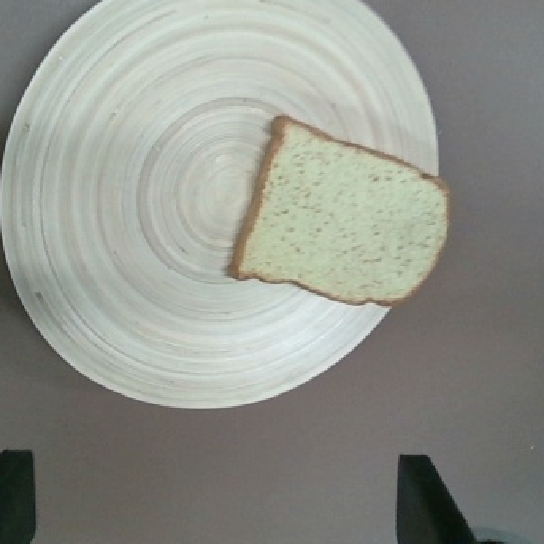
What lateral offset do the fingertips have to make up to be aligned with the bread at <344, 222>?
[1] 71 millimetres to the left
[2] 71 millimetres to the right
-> 2
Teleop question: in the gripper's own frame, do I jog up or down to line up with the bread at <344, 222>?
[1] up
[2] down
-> 1
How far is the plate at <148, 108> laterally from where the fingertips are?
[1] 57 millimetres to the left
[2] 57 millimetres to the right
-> 1
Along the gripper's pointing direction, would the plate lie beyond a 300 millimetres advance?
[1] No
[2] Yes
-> 1
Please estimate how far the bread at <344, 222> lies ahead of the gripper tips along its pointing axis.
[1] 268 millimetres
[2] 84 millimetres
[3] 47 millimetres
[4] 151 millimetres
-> 1
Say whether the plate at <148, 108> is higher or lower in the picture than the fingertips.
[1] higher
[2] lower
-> 1
